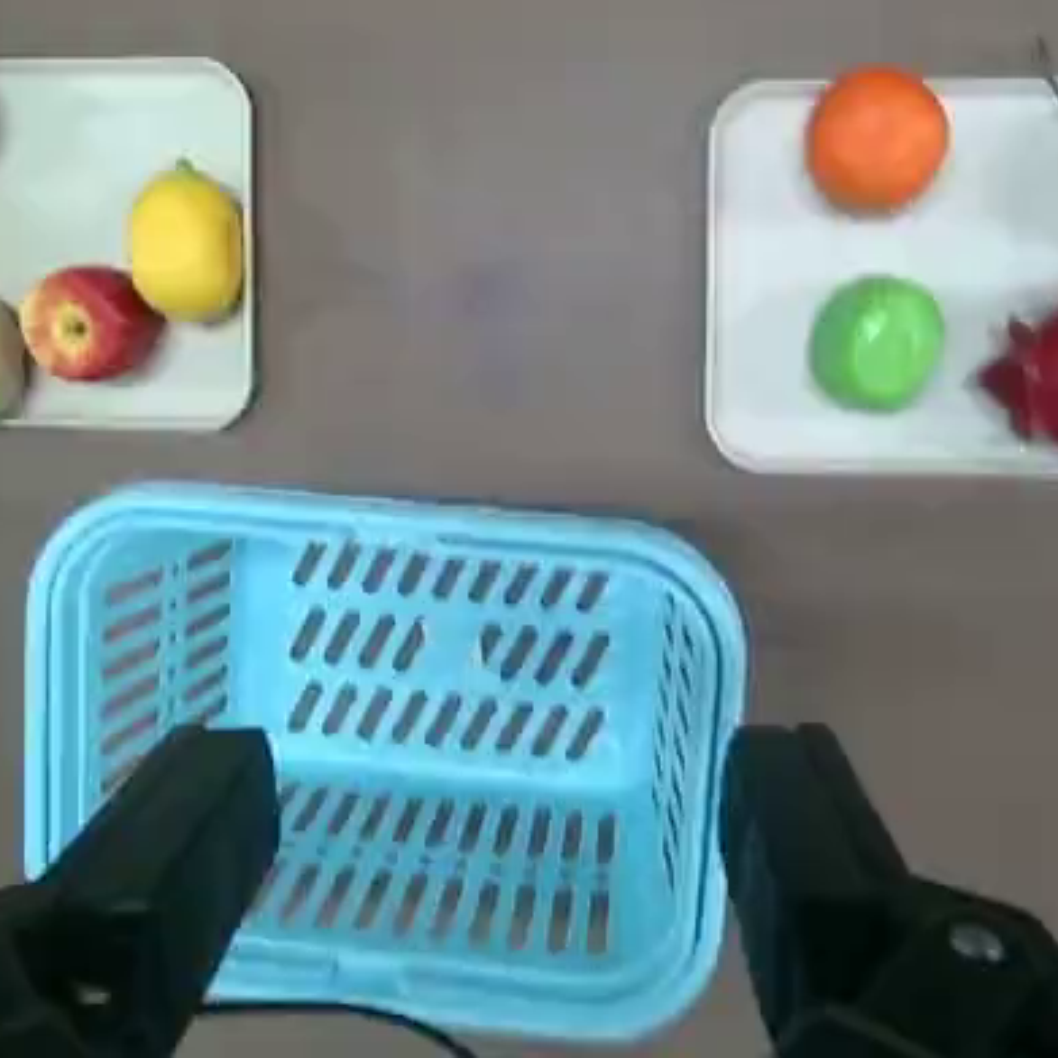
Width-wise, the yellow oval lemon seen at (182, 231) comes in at 6 cm.
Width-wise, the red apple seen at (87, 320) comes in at 7 cm.
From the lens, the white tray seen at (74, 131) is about 63 cm away.
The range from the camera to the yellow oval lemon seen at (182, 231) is 57 cm.
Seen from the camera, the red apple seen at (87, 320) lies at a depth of 58 cm.
